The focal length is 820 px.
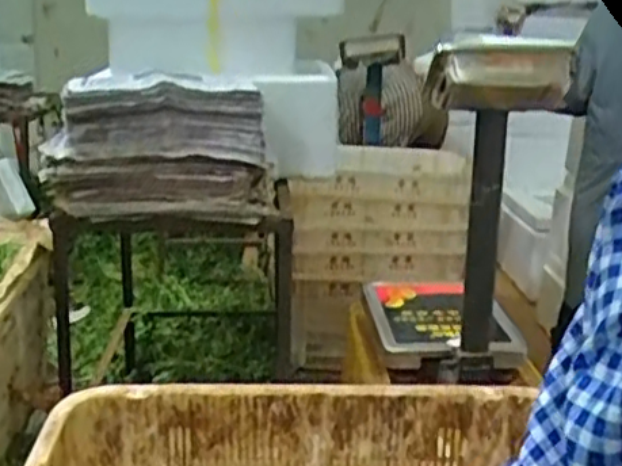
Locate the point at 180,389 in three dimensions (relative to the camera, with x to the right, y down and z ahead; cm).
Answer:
(-17.5, 21.1, 109.2)

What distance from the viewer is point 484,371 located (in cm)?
167.2

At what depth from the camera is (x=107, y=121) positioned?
1674 millimetres

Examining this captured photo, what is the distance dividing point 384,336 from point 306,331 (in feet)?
2.969

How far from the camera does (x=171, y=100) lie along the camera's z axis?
1.671 m

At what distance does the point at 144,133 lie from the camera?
5.513ft

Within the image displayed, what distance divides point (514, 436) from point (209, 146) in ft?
2.896

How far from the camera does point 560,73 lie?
144.8cm

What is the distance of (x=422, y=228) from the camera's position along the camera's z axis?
2756 millimetres

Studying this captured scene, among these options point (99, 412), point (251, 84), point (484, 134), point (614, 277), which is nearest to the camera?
point (614, 277)

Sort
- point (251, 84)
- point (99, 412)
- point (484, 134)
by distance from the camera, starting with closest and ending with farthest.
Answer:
point (99, 412)
point (484, 134)
point (251, 84)

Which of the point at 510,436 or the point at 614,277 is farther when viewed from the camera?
the point at 510,436

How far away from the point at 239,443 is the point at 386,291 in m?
1.028

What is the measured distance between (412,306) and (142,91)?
0.830 meters

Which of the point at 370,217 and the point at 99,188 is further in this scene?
the point at 370,217

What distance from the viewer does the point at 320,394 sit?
1.107 m

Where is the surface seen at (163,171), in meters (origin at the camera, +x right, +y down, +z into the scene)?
(-0.304, -0.127, 1.668)

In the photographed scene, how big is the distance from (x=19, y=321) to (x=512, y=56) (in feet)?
3.391

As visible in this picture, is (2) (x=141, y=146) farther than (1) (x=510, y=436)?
Yes

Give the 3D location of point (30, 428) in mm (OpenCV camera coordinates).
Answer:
(-566, 395, 1627)

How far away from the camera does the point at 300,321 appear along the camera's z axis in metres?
2.755

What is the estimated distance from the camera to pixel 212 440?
112.0cm

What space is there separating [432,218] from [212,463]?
1.776m
